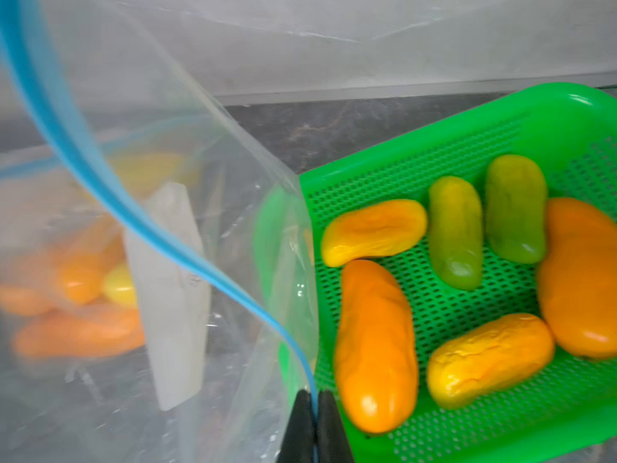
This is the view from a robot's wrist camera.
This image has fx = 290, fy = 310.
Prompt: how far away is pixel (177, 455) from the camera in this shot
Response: It's about 31.6 cm away.

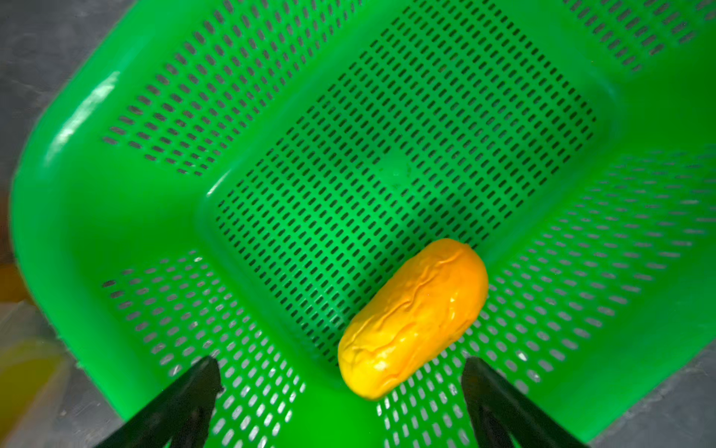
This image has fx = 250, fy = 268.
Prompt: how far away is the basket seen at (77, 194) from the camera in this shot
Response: It's about 12.7 cm away.

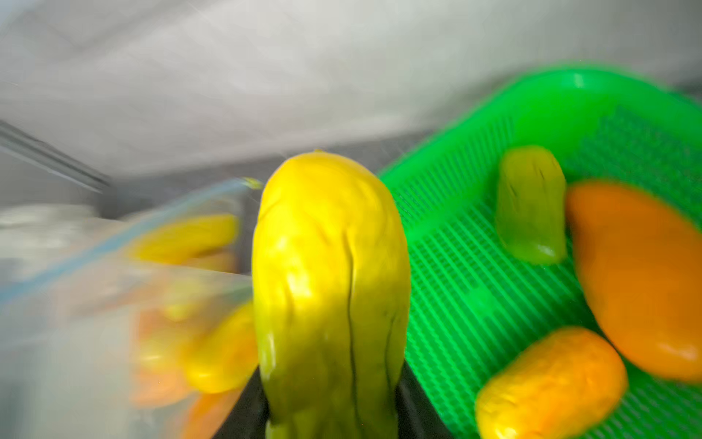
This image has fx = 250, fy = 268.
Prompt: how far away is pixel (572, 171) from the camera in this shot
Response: It's about 25.9 cm away.

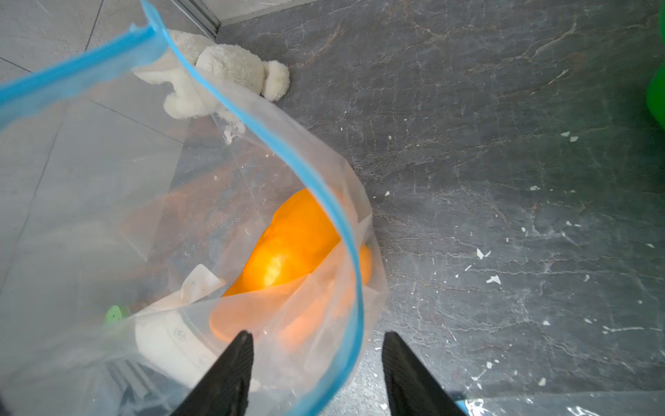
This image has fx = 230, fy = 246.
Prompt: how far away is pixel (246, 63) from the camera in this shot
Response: It's about 36.2 cm away.

